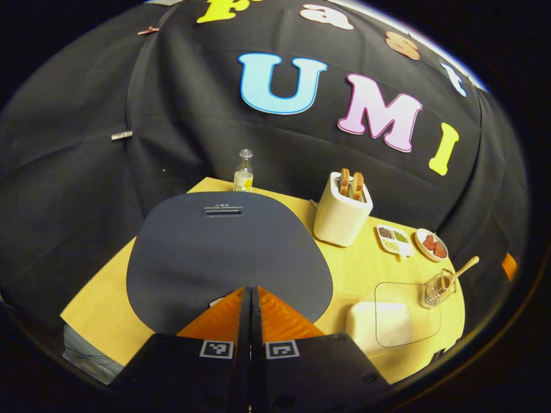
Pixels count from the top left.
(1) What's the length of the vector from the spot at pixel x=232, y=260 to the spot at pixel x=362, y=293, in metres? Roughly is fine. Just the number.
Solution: 0.38
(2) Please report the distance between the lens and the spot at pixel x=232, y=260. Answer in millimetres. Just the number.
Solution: 183
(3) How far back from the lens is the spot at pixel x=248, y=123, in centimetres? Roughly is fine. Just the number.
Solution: 64
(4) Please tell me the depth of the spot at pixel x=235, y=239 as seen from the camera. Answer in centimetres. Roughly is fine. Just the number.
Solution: 21
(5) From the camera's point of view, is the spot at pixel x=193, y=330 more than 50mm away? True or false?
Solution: True
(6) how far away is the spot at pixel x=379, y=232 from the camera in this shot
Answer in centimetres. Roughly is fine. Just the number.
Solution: 60
